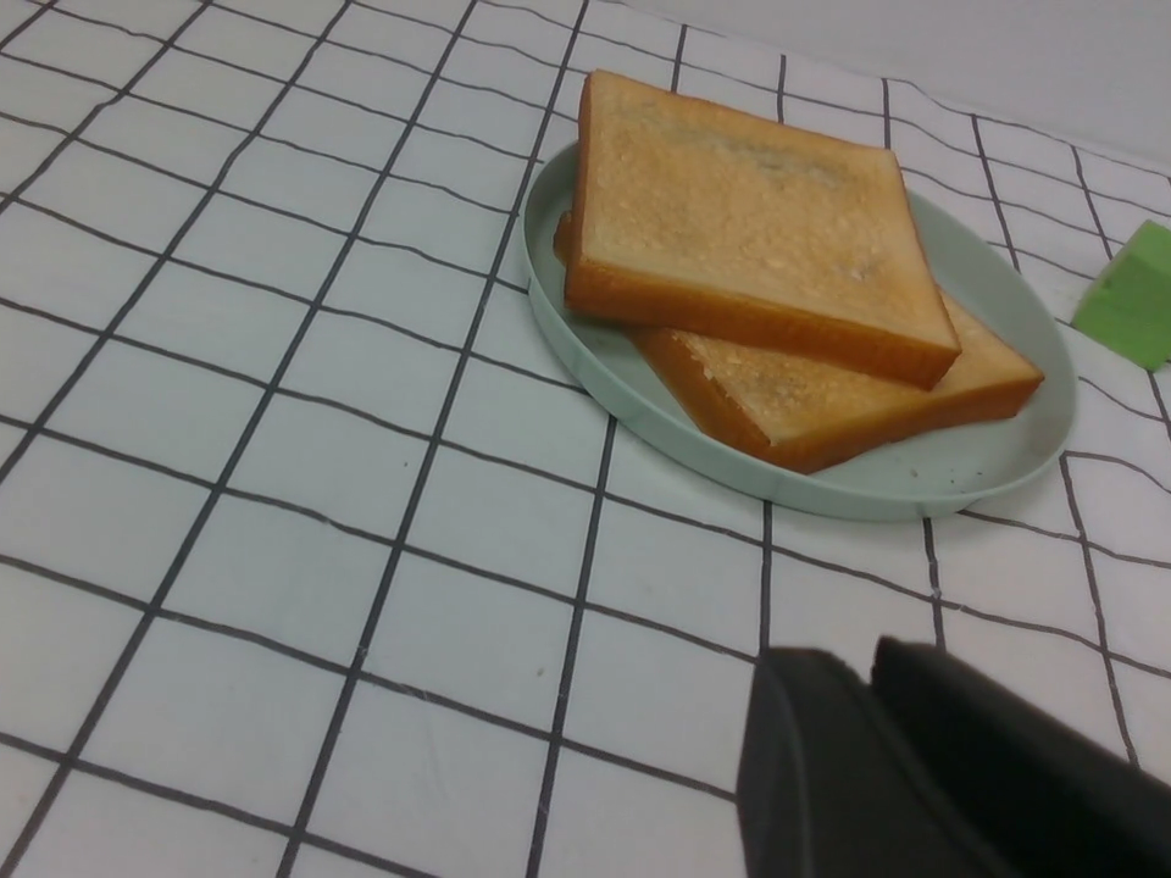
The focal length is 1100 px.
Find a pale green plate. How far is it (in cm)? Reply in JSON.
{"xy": [933, 473], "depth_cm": 32.6}
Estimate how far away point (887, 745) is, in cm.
9.6
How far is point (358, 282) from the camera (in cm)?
33.4
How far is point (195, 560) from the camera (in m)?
0.251
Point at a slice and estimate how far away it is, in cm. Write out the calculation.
Pixel: (743, 221)
Edge pixels: (576, 189), (927, 264)
Size in pixels = √((927 - 576)² + (264 - 189)²) = 359 px
Actual size ≈ 11.3 cm
Depth = focal length × actual size / size in pixels = 1100 × 11.3 / 359 = 34.6 cm
